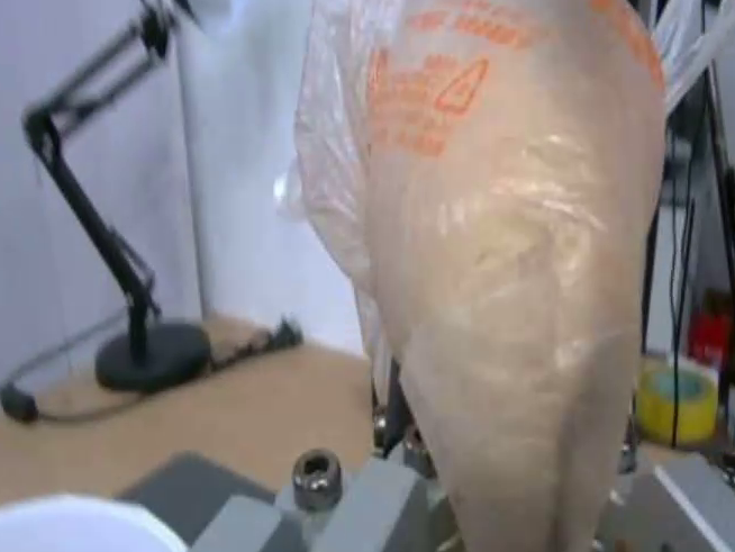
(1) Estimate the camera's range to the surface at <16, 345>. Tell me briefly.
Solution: Around 0.823 m.
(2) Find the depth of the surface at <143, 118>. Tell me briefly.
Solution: Estimated at 0.928 m.
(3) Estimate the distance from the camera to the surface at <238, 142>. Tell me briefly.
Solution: Roughly 0.878 m from the viewpoint.
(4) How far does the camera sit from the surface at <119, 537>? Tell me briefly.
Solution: 0.374 m or so.
